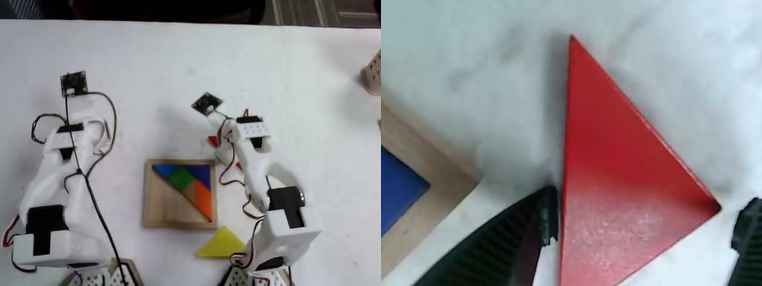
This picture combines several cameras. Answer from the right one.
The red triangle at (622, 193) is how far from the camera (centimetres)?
11.2 cm
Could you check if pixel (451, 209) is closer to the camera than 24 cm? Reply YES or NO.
YES
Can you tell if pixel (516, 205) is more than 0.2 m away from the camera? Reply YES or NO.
NO
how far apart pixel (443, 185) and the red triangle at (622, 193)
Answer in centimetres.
5.4 cm
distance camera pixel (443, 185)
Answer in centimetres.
10.7 cm
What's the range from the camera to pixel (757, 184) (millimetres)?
125 mm
